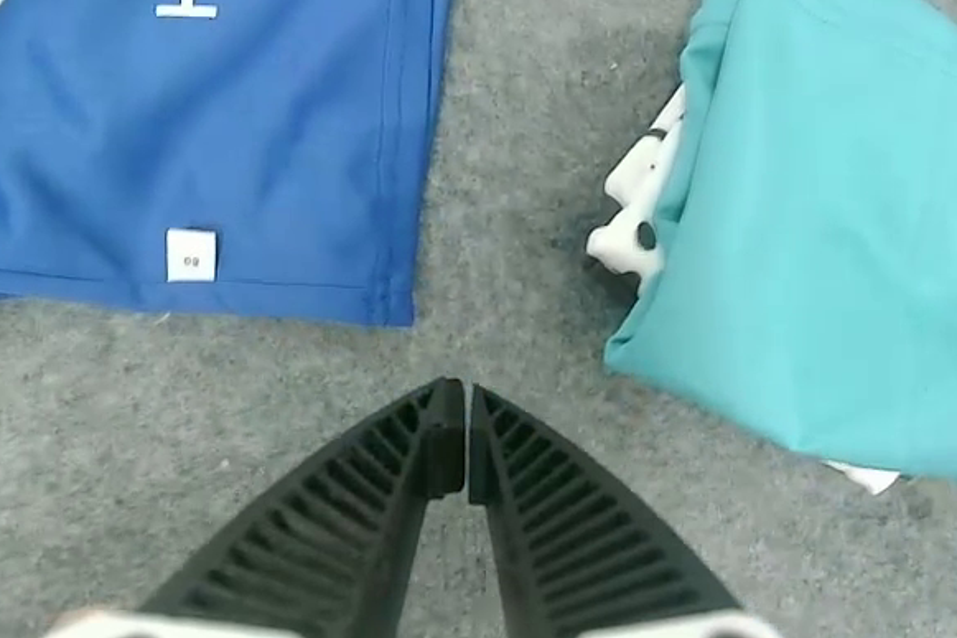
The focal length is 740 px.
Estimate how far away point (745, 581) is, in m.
0.29
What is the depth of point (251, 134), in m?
0.25
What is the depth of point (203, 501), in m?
0.24
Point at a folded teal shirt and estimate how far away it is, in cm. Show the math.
Pixel: (847, 231)
Endpoints: (803, 452), (920, 0)
Apparent span = sqrt((920 - 803)^2 + (452 - 0)^2) = 467 px
Actual span ≈ 15.9 cm
Distance = focal length * actual span / apparent span = 740 * 15.9 / 467 = 25.2 cm
